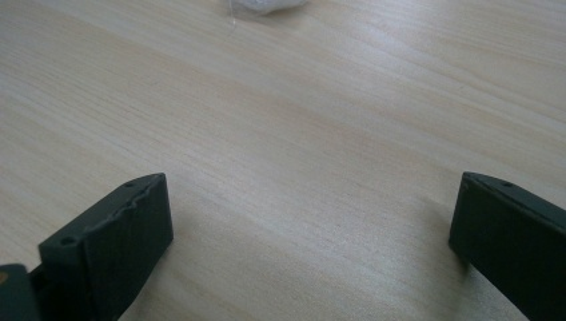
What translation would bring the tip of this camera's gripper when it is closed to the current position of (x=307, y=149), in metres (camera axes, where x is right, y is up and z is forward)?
(0.001, 0.011, 0.004)

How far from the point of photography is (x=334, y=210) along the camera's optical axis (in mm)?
105

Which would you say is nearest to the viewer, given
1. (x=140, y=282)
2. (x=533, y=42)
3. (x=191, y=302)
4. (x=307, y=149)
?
(x=140, y=282)

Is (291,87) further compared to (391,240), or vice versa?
(291,87)

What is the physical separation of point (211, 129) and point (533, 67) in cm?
15.1

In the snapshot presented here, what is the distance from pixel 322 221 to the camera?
10.3 centimetres

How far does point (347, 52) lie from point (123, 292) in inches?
5.05

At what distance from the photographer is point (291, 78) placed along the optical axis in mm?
132

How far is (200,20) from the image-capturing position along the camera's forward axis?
0.485ft

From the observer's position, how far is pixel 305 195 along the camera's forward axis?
0.107 meters

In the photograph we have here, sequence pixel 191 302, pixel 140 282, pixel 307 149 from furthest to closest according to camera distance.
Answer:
pixel 307 149
pixel 191 302
pixel 140 282

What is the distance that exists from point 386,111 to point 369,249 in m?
0.059

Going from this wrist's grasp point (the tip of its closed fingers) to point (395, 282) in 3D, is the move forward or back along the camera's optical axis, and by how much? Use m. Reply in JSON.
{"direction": "back", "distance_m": 0.018}

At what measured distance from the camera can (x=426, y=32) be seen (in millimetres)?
145

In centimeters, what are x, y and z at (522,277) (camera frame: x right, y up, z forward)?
(5.3, -2.6, 6.4)

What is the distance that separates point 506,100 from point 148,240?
0.150 metres

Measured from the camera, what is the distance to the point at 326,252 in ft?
0.324

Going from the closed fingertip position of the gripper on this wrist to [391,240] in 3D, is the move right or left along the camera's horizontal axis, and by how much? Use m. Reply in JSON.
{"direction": "right", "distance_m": 0.029}

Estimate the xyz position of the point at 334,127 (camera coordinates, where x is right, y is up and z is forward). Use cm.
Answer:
(2.1, 1.3, 12.0)

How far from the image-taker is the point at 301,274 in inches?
3.77

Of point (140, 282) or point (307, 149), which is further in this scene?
point (307, 149)

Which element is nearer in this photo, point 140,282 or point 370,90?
point 140,282

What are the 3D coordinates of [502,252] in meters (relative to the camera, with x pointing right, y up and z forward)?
(0.052, -0.022, 0.068)

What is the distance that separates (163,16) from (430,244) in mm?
161

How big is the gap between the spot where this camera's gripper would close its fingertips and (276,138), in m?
0.020

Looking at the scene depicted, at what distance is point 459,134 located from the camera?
0.391 feet
